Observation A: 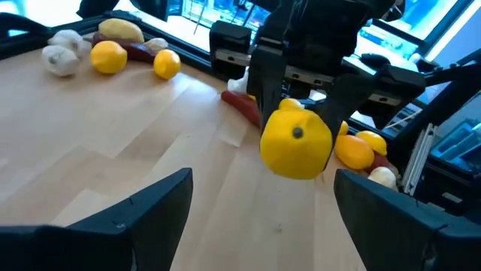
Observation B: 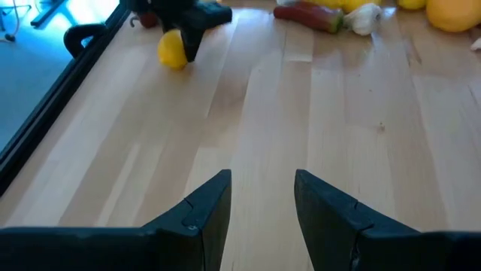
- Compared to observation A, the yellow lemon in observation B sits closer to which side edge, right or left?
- left
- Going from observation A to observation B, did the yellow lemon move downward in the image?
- no
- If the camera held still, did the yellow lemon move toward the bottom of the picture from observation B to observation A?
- yes
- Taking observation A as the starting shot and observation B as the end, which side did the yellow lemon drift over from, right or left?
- right
